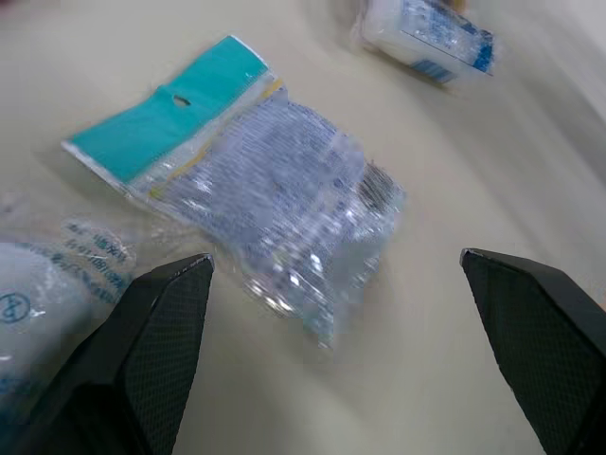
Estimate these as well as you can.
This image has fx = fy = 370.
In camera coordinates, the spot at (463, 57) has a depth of 18.2 centimetres.
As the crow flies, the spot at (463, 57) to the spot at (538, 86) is 11.6 centimetres.
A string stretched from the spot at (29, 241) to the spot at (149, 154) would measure 3.6 centimetres.
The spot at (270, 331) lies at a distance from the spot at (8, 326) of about 5.7 centimetres.
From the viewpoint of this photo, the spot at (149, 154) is 10.2 centimetres away.
